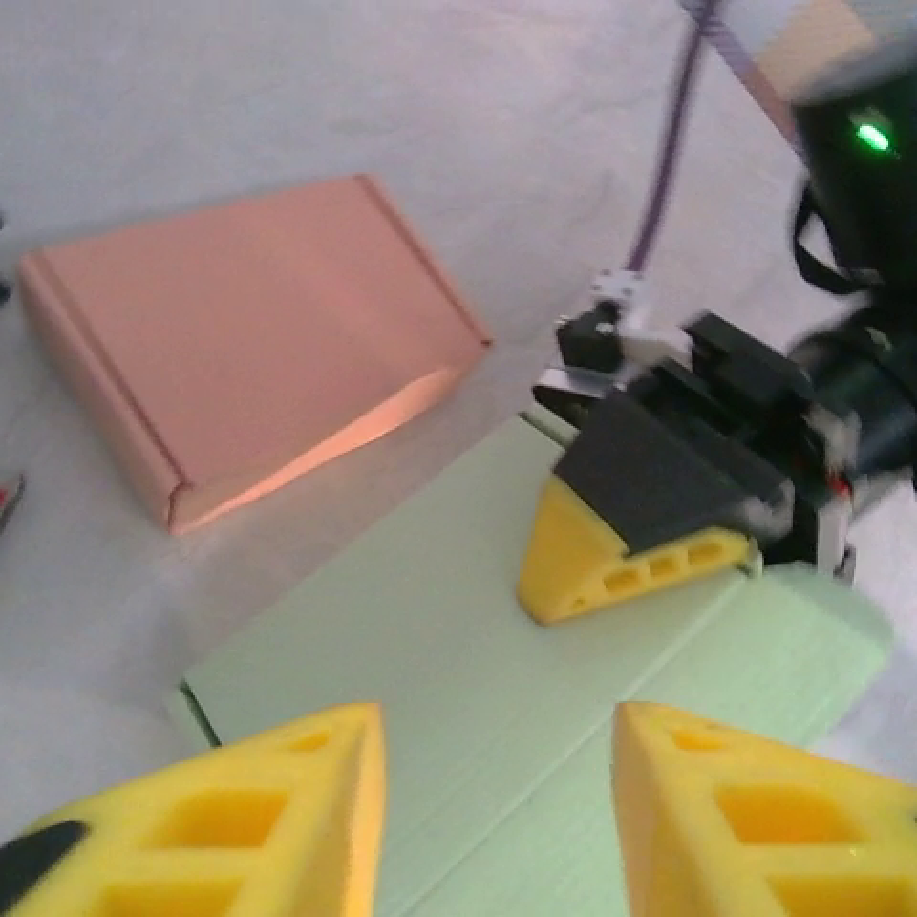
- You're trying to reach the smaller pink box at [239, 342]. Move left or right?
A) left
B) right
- A
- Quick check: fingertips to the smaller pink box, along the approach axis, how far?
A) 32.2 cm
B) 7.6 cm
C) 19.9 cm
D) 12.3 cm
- C
